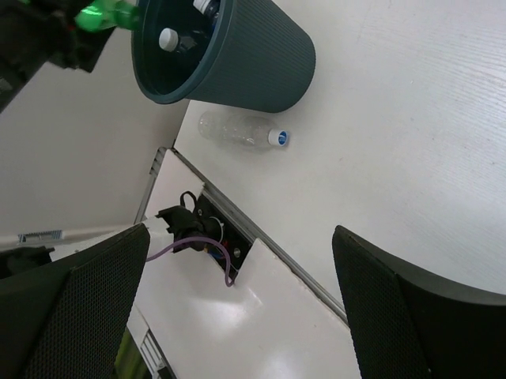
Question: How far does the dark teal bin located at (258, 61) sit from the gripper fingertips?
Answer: ~13.9 in.

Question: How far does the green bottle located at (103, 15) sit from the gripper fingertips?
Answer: ~15.5 in.

